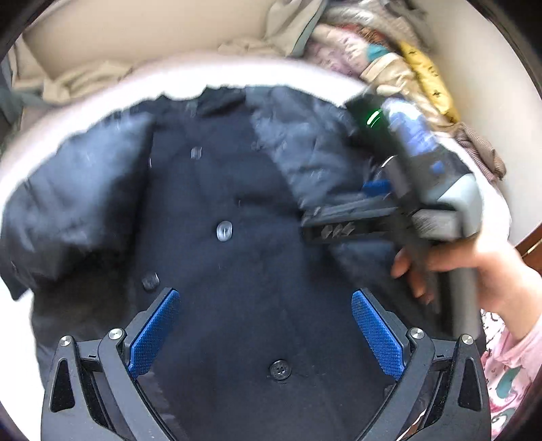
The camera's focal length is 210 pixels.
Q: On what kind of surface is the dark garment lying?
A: The dark garment is lying on a pale, whitish surface.
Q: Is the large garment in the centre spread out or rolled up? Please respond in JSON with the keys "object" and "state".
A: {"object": "garment", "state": "spread out"}
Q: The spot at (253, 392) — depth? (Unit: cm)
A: Approximately 11.2 centimeters
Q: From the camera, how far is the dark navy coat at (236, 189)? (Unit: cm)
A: Approximately 21.4 centimeters
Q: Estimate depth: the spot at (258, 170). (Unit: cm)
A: Approximately 23.5 centimeters
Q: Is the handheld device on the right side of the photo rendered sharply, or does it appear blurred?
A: The handheld device on the right appears blurred.
